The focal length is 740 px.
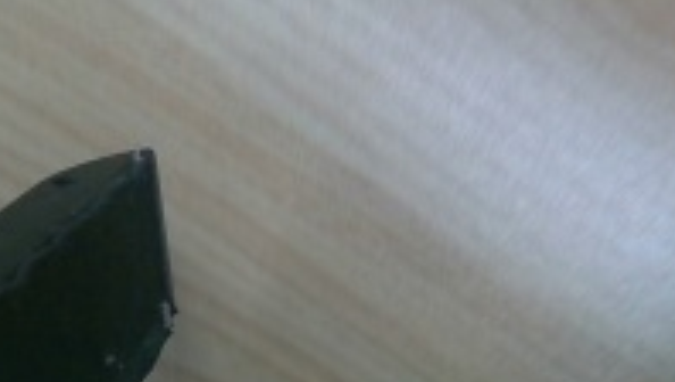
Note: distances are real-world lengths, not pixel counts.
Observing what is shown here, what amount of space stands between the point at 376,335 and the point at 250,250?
0.023m

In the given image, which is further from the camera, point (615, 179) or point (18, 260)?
point (615, 179)

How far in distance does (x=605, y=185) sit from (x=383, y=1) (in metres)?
0.047

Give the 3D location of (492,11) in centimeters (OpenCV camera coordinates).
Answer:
(2.6, -3.0, 11.9)

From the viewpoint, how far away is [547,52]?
11.7 cm

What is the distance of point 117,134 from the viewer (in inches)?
4.90

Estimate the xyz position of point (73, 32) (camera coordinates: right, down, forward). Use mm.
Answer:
(-43, -27, 129)

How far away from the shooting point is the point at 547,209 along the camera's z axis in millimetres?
112

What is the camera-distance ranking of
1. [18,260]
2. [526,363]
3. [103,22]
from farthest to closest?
[103,22]
[526,363]
[18,260]

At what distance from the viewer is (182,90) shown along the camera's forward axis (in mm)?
124

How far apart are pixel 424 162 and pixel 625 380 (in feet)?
0.146

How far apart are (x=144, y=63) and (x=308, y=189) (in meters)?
0.035

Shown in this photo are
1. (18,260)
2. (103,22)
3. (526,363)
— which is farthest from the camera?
(103,22)

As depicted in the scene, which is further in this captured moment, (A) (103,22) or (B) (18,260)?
(A) (103,22)

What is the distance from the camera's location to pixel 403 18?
121 millimetres

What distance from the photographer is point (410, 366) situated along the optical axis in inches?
4.36

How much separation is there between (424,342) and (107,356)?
0.047m

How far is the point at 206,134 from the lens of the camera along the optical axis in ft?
0.401

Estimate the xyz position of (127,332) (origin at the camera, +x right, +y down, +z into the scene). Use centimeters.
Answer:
(-2.1, 1.5, 8.4)

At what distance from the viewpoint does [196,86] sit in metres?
0.124

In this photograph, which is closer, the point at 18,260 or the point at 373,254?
the point at 18,260

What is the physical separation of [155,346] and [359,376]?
34 mm

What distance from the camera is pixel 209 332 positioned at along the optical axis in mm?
116
